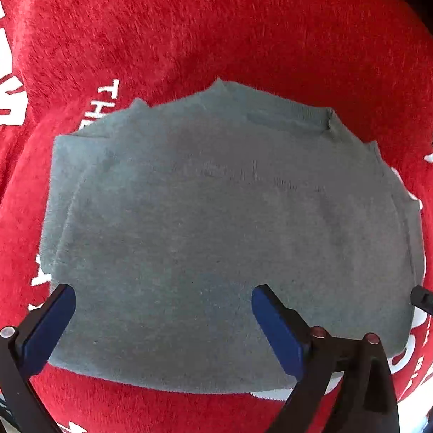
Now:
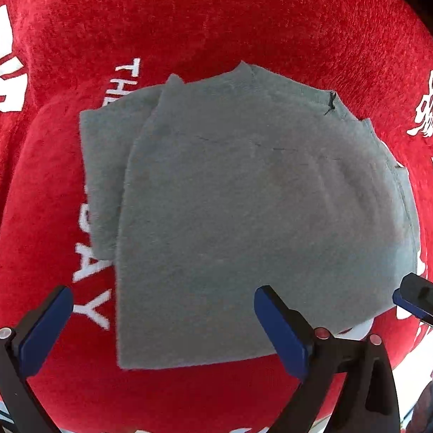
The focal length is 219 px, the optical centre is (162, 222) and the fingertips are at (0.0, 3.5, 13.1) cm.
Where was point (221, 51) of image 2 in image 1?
[194, 69]
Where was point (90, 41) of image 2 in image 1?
[71, 66]
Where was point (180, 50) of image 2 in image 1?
[153, 70]
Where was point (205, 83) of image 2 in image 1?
[175, 104]
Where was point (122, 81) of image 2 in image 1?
[101, 104]
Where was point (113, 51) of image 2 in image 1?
[93, 73]
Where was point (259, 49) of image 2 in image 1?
[237, 64]
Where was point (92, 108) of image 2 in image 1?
[69, 132]
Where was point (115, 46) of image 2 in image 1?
[93, 70]
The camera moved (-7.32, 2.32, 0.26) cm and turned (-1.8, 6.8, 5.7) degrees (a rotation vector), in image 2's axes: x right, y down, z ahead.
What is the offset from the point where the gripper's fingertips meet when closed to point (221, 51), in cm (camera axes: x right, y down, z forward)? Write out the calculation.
Match in image 1: (194, 69)
Lens distortion: too large to triangulate
Estimated depth ≈ 18.7 cm
Right of the camera ≈ 6.8 cm
Down from the camera ≈ -19.7 cm
From the fingertips = (right, down, depth) − fingertips = (6.8, -19.7, 18.7) − (0.0, 3.5, 13.1) = (6.8, -23.2, 5.6) cm
Is that point where the fingertips would close? no
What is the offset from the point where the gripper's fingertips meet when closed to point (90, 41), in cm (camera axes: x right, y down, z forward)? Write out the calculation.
Match in image 1: (71, 66)
Lens distortion: too large to triangulate
Estimated depth ≈ 18.2 cm
Right of the camera ≈ -8.5 cm
Down from the camera ≈ -21.4 cm
From the fingertips = (right, down, depth) − fingertips = (-8.5, -21.4, 18.2) − (0.0, 3.5, 13.1) = (-8.5, -24.9, 5.1) cm
Is that point where the fingertips would close? no
